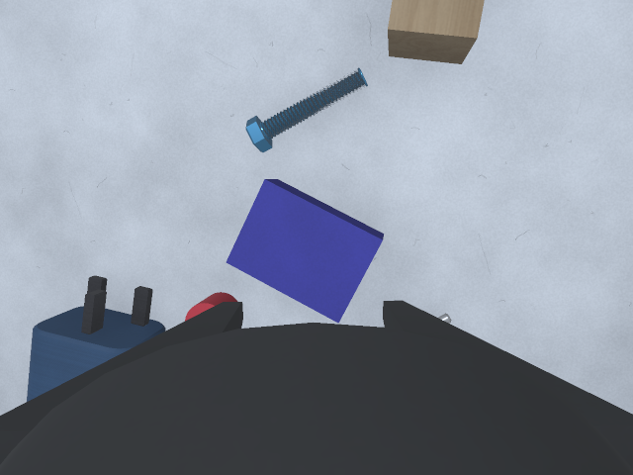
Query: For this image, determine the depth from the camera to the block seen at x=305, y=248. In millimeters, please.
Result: about 174 mm
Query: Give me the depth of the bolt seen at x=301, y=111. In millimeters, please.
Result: about 179 mm
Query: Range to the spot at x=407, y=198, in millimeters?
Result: about 185 mm
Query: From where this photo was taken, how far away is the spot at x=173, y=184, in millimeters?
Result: about 201 mm
